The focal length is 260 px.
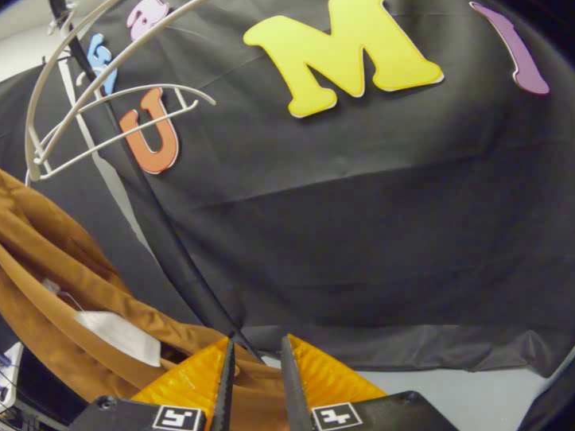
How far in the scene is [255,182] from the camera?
2.047ft

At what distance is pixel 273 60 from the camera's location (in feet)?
1.491

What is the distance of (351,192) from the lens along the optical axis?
541 mm

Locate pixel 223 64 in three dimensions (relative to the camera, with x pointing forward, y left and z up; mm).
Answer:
(503, 135, 420)

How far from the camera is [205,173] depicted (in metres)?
0.675

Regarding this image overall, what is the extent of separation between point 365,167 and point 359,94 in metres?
0.169

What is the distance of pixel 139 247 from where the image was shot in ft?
2.911

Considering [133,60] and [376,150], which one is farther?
[133,60]

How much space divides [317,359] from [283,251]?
0.583m

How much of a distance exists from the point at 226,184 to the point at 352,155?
34.0 cm

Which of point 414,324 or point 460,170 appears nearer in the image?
point 460,170

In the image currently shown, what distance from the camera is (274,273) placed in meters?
0.738

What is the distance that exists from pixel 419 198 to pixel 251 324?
74.6 centimetres

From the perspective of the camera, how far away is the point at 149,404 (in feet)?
0.172

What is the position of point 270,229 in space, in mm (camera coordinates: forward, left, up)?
(670, 46, -41)

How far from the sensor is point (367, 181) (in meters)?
0.515

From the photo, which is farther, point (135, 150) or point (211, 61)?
point (135, 150)
